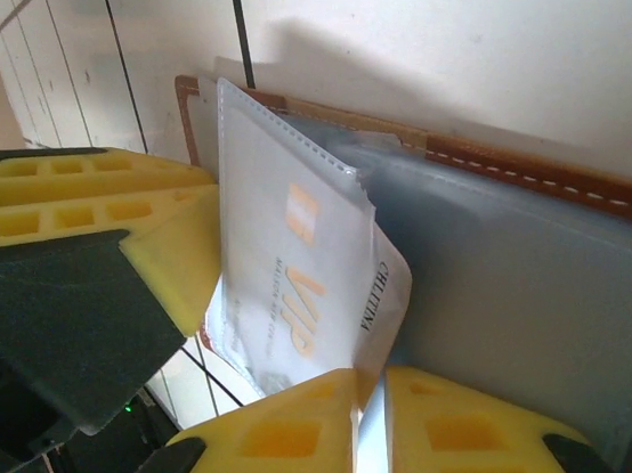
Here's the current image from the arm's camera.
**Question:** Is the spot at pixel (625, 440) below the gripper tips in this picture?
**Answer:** yes

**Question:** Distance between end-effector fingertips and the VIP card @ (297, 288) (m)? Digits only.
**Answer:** 0.027

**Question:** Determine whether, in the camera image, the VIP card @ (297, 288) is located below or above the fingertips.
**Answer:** above

